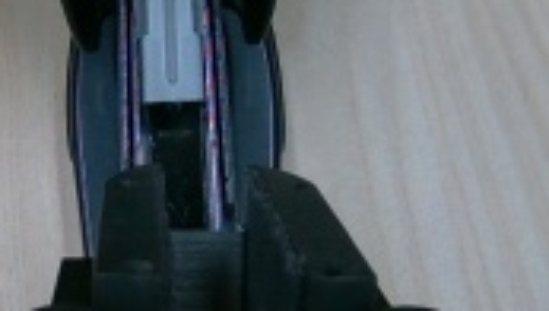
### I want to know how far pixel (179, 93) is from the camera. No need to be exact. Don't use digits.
Fourteen centimetres.

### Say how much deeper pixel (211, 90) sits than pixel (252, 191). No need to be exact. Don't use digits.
Five centimetres.

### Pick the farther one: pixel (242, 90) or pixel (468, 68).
Pixel (468, 68).

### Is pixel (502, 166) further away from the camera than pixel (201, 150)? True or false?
True.

